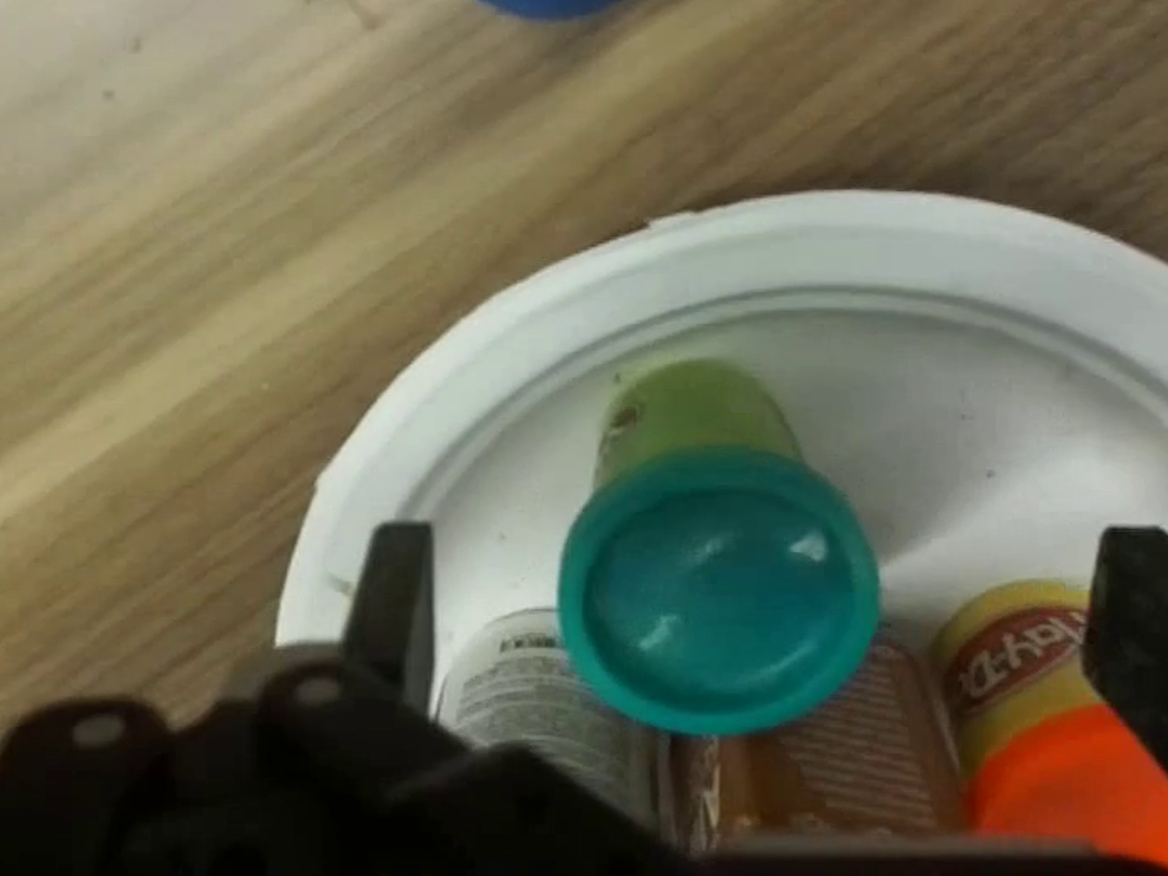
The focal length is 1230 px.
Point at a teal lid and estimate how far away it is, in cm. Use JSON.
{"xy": [719, 573], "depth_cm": 19.4}
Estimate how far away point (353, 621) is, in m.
0.128
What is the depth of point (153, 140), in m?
0.225
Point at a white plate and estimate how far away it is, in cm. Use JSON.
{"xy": [1032, 393], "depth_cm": 23.0}
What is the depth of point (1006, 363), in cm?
22.5
